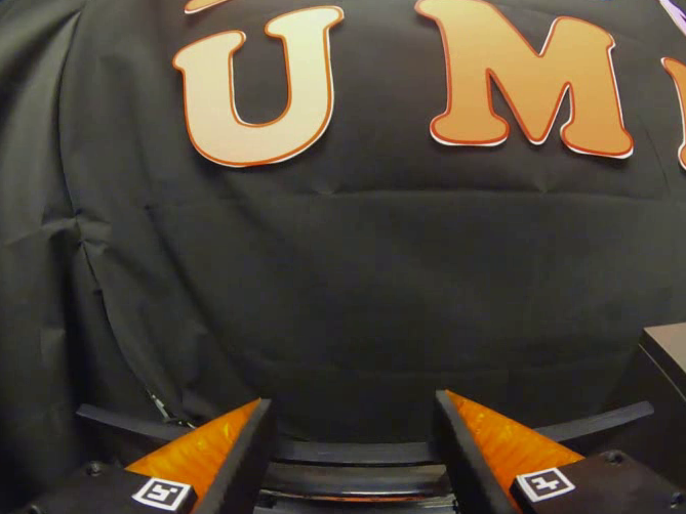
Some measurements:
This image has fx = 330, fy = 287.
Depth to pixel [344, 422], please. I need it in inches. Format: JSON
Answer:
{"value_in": 26.3}
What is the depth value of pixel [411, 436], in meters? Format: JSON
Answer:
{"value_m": 0.652}
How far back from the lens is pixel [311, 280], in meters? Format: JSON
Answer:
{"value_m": 0.565}
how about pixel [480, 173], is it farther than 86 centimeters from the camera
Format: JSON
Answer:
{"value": false}
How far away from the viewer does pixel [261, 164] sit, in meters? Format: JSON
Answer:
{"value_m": 0.508}
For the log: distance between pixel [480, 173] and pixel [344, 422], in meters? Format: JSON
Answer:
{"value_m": 0.652}
